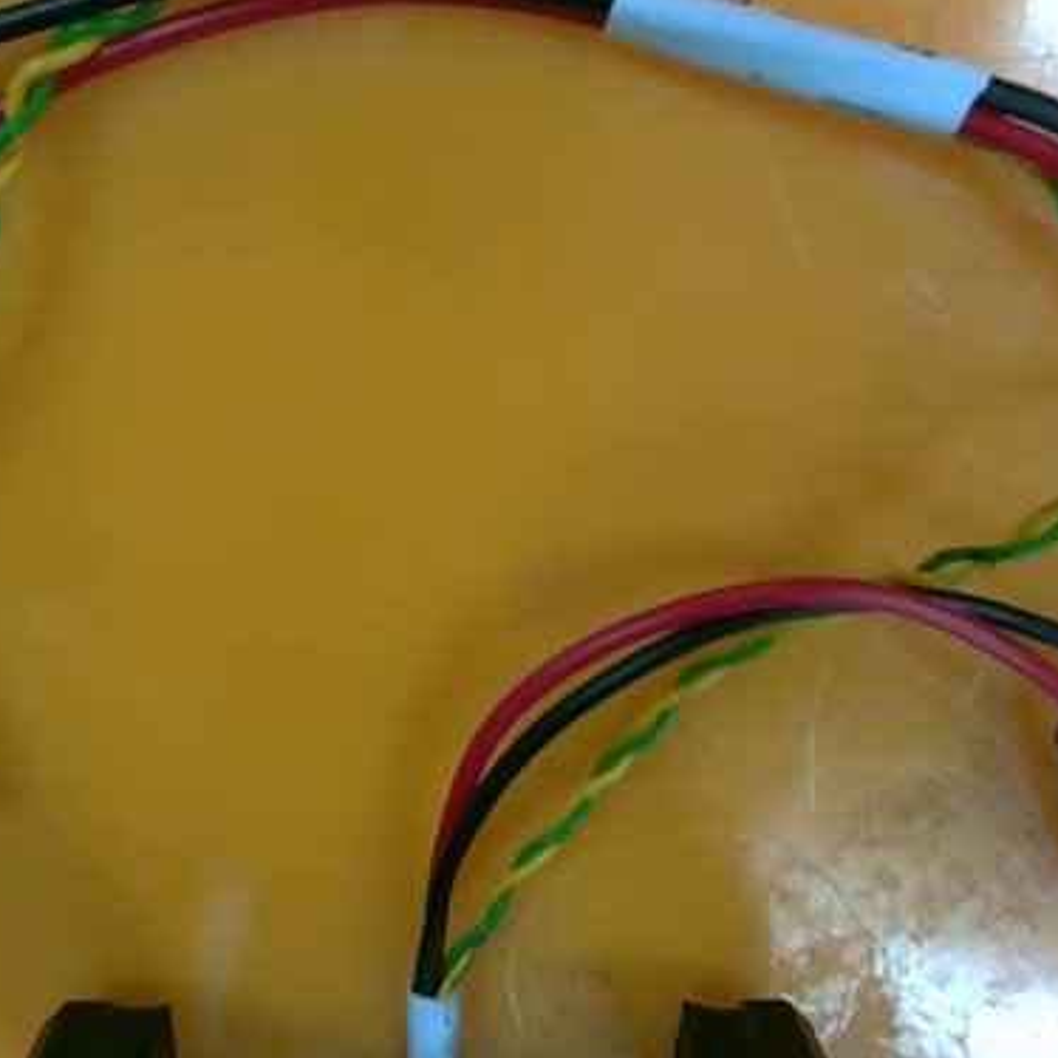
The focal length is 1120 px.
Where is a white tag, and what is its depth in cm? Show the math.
Position in the image: (657, 15)
Edge pixels: (616, 1), (968, 107)
Apparent size = √((968 − 616)² + (107 − 1)²) = 368 px
True size ≈ 2.3 cm
Depth = focal length × true size ÷ apparent size = 1120 × 2.3 ÷ 368 = 7.0 cm
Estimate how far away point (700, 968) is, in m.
0.101
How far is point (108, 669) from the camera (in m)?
0.090
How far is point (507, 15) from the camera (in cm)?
7.4
